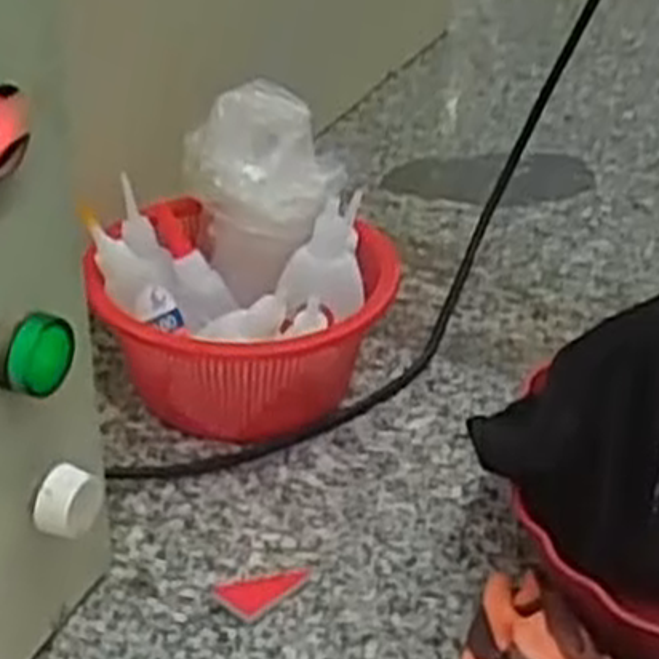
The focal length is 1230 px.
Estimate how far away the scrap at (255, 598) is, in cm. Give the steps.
Edges: (214, 594), (309, 576)
Real size ~ 4.1 cm
Apparent size = sqrt((309 - 214)**2 + (594 - 576)**2) = 97 px
Distance = focal length * real size / apparent size = 1230 * 4.1 / 97 = 52.0 cm
